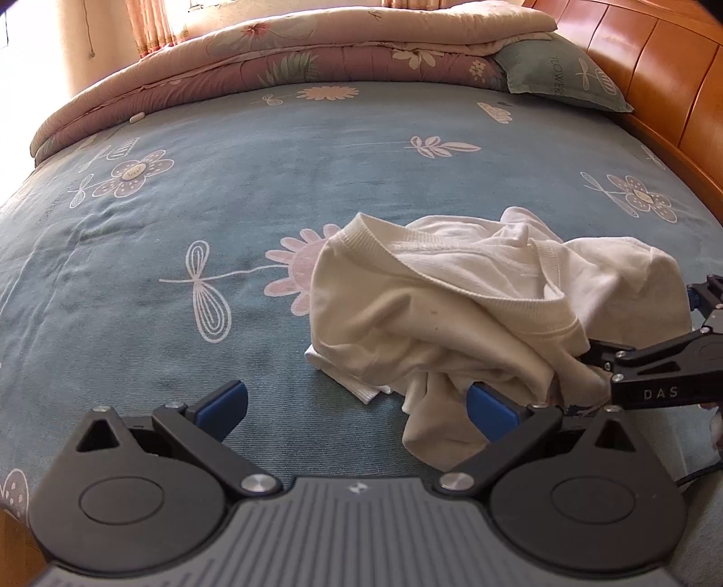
1. Which of these two is further from the camera: pixel 607,484, pixel 315,345?
Pixel 315,345
2. Which is nearer to the camera, would you say: pixel 485,111 or pixel 138,219?
Pixel 138,219
3. Please give distance of pixel 607,484 from pixel 400,239.
6.1in
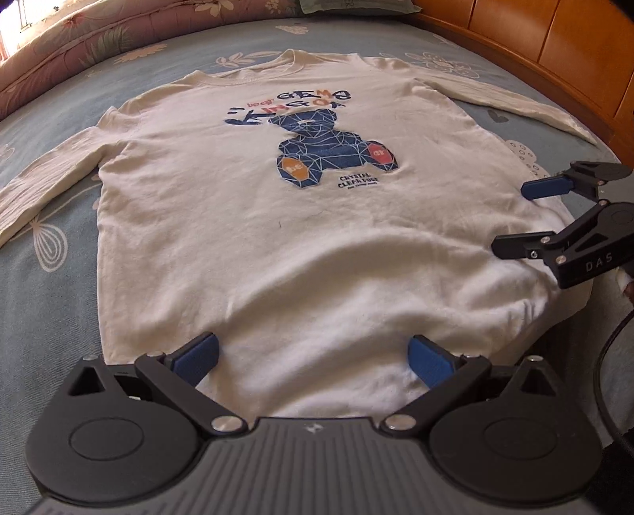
4. Which of these two is further from the camera: pixel 140,131, pixel 204,221?
Pixel 140,131
5. Which is nearer to the camera, would you say: pixel 227,300 or pixel 226,405?
Pixel 226,405
6. Please give distance of pixel 140,131 from pixel 163,289.
8.7in
